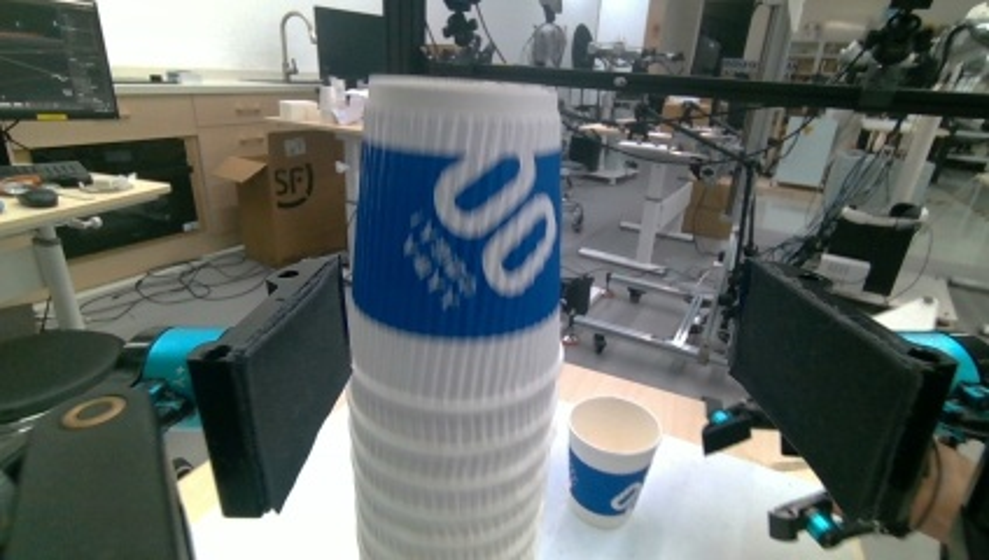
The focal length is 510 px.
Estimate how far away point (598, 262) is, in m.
2.901
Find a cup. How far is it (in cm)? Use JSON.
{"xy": [616, 432], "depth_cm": 45.8}
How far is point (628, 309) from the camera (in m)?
2.410
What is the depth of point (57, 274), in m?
1.507
